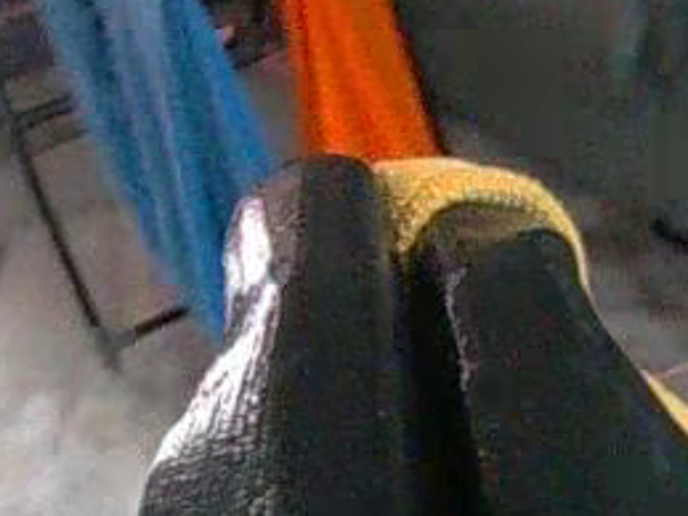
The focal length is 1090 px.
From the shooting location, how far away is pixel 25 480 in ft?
3.837

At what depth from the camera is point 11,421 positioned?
4.076 ft

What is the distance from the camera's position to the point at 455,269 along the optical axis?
0.254 ft

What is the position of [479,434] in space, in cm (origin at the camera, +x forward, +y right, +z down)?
(6.5, 0.8, 1.0)

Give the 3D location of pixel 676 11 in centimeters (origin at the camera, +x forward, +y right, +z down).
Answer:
(105.6, 32.9, -24.5)

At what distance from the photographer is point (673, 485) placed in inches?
2.48

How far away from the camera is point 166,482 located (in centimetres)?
6.6

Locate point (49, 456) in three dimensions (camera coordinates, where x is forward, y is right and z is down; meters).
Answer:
(1.192, -0.324, 0.215)

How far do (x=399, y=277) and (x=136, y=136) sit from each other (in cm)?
80.8

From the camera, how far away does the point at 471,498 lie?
6.4cm

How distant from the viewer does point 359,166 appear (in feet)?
0.298

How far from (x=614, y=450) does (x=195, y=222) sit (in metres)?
0.829

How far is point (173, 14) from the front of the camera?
821 mm

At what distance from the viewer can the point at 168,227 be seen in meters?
0.890
